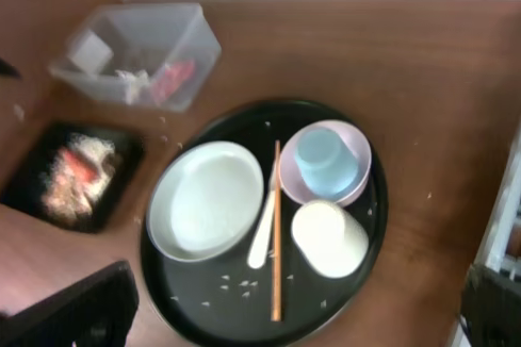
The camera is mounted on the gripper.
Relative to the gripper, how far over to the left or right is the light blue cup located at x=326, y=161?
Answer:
Estimate: 1.2 inches right.
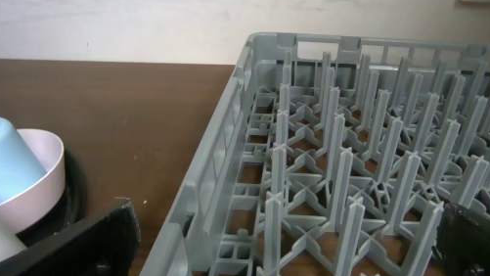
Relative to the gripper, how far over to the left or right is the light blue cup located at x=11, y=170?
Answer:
Estimate: 9.1 inches left.
